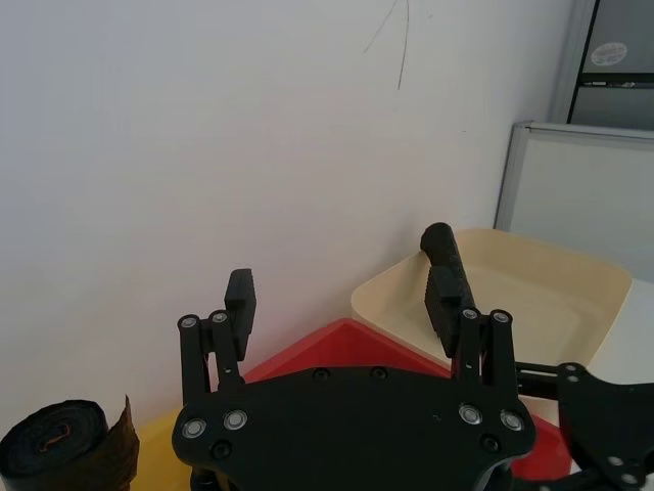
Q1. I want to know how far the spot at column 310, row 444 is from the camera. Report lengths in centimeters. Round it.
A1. 10 centimeters

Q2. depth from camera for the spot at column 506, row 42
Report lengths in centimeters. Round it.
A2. 70 centimeters

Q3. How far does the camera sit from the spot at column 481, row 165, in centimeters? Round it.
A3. 78 centimeters

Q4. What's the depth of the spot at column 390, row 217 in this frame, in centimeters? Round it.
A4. 59 centimeters

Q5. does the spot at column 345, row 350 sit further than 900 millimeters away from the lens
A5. Nope

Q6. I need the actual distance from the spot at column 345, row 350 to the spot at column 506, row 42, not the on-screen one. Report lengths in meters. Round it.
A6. 0.61 meters

